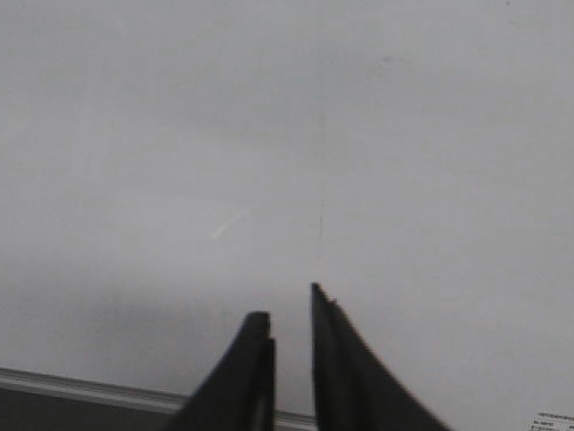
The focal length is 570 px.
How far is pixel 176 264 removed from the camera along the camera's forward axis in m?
0.344

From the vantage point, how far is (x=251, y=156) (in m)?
0.302

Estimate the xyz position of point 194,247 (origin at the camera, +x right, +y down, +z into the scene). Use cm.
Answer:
(-5.4, 1.8, 33.6)

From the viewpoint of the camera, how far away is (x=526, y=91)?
27.3cm

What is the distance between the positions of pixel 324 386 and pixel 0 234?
11.69 inches

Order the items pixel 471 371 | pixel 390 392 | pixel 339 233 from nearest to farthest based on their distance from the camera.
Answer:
pixel 390 392
pixel 339 233
pixel 471 371

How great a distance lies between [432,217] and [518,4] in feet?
0.370

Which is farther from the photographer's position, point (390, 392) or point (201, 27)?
point (201, 27)

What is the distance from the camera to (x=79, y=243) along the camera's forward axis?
0.343 metres

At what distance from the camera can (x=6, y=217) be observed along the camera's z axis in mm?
338

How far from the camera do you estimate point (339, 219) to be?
31.4 cm

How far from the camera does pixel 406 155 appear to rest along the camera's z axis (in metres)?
0.293

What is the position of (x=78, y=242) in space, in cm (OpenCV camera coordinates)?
(-12.3, 1.6, 34.2)

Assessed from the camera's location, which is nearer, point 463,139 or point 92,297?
point 463,139

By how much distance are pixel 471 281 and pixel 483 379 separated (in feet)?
0.263

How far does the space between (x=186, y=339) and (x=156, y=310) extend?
1.15 inches

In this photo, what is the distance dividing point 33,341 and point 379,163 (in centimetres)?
26.0

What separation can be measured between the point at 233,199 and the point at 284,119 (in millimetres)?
55

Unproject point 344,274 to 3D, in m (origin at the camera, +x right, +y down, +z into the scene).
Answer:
(0.034, 0.034, 0.336)

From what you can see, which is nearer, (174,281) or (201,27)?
(201,27)

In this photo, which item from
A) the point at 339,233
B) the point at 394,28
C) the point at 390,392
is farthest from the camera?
the point at 339,233

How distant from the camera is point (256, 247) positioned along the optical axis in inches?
13.03

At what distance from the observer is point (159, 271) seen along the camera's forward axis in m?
0.349
